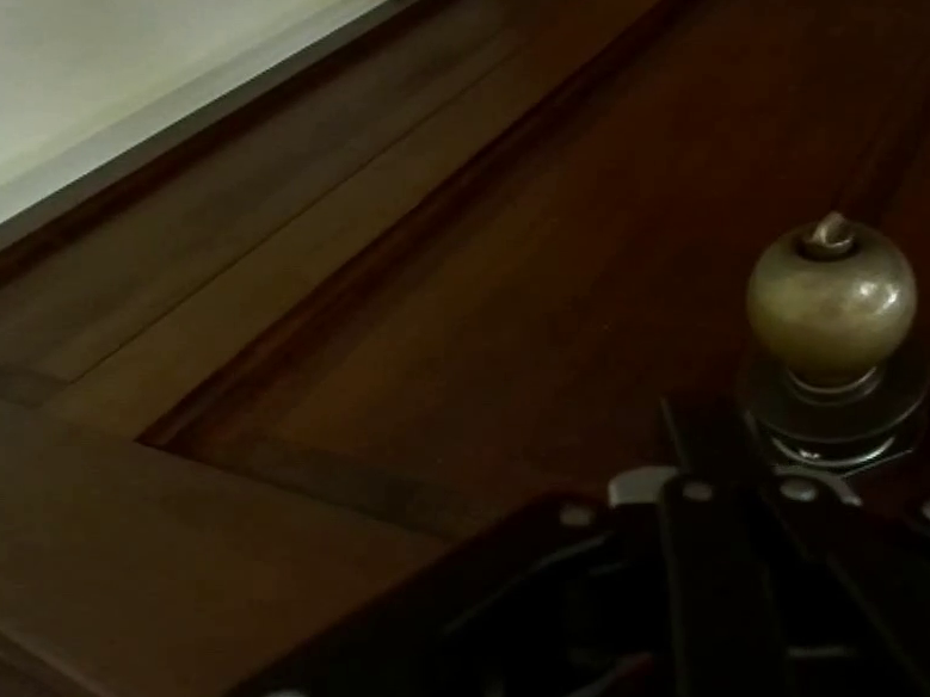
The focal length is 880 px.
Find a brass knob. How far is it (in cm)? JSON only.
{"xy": [833, 283], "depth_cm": 26.7}
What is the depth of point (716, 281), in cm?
44.3
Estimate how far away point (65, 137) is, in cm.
93.5
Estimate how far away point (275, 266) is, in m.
0.576
